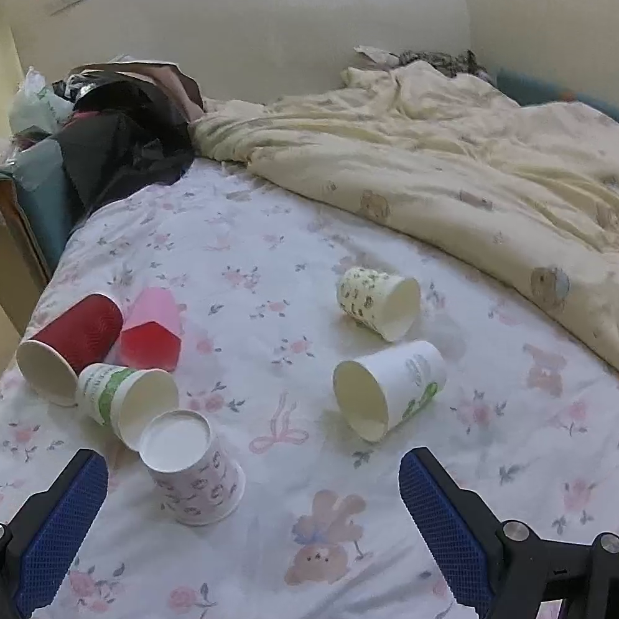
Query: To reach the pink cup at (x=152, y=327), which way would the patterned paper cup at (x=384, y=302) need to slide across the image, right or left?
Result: left
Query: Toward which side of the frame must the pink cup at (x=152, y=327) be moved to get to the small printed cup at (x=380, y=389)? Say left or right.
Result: right
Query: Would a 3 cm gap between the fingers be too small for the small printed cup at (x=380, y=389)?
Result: yes
